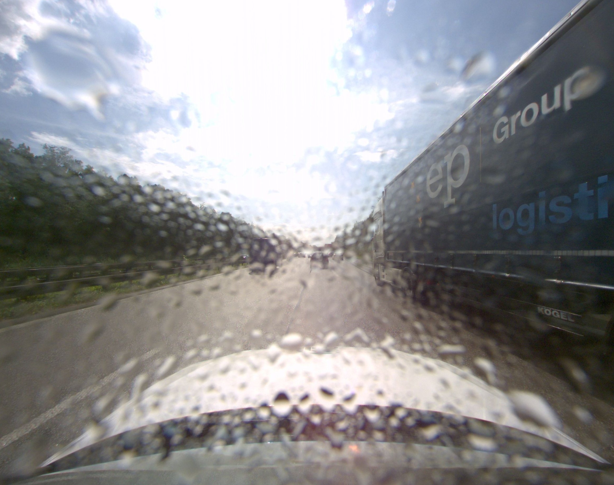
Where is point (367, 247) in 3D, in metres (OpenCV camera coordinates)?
(17.19, 1.34, 70.99)

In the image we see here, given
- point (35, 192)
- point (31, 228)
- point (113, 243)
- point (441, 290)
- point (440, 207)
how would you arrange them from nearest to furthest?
1. point (440, 207)
2. point (441, 290)
3. point (31, 228)
4. point (35, 192)
5. point (113, 243)

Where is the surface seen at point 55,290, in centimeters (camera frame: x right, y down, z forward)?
(-750, 143, 780)

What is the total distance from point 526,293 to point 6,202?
166 feet

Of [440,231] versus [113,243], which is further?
[113,243]

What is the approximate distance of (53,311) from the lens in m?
7.16

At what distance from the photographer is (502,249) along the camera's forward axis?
11.8 ft

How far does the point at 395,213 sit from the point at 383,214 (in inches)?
62.2

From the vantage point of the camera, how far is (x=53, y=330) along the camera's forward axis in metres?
5.31

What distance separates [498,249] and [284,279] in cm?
1086

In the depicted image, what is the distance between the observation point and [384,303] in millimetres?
7108

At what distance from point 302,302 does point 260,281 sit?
6.02 meters

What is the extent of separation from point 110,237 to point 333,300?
192ft

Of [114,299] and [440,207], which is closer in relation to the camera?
[440,207]

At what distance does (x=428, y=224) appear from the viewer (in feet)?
19.4

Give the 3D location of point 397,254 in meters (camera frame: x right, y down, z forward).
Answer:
(3.03, 0.41, 8.44)

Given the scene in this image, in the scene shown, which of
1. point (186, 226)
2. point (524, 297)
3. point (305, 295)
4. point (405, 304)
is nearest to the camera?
point (524, 297)

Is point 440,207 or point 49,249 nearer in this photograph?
point 440,207

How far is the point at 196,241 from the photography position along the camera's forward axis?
71.7 m

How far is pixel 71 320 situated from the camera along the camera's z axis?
602 centimetres

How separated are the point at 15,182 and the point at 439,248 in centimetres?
5271

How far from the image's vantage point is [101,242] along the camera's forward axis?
44.0m

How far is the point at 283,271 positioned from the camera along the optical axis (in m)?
19.8
